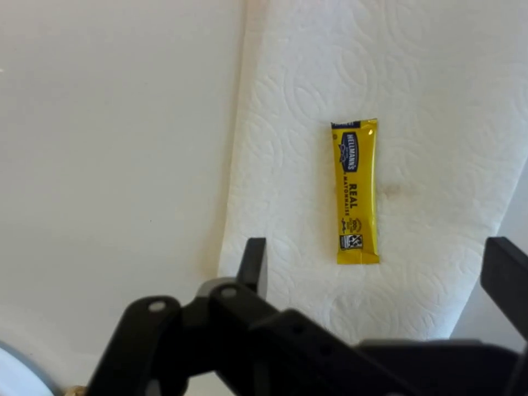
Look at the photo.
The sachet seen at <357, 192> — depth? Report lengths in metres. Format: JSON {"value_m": 0.264}
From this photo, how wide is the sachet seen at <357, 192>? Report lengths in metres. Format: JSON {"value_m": 0.025}
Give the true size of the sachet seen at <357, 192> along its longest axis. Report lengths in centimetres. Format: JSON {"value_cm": 9.9}
